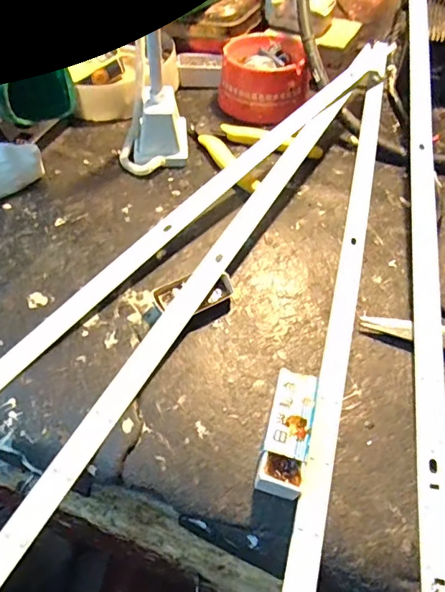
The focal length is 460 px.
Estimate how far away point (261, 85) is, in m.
0.419
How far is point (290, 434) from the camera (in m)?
0.228
